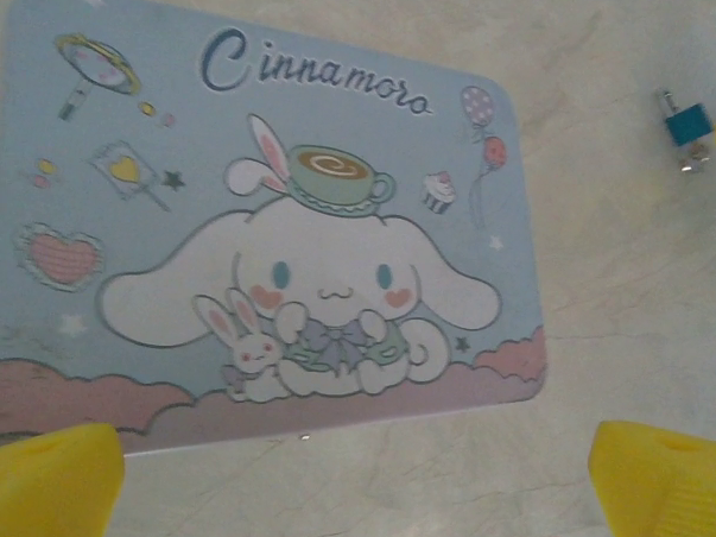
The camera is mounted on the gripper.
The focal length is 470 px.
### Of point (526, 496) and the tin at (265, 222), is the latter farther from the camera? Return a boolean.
false

